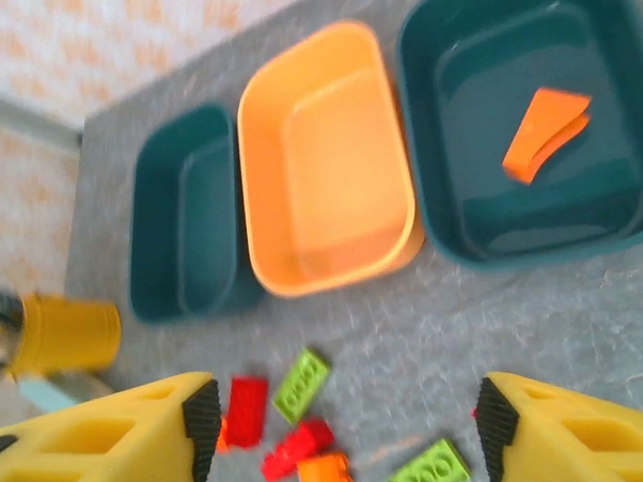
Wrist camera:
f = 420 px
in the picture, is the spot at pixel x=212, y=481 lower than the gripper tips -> yes
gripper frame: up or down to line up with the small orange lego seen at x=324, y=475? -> down
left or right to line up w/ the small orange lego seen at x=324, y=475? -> left
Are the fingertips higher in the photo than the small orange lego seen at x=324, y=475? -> yes
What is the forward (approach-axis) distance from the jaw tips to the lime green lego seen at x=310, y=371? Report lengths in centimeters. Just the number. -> 22.9
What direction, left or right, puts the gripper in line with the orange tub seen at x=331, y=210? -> left
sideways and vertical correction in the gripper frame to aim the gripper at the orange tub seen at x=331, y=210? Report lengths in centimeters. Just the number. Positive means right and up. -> [-1.5, -9.3]
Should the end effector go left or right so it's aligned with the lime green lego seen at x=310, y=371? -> left
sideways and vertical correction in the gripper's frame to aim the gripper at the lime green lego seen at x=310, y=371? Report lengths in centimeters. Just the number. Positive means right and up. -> [-3.4, -21.7]
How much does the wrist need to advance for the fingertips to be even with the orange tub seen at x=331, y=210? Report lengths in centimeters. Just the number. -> 32.6
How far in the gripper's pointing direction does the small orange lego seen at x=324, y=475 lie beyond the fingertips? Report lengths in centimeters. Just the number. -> 15.5
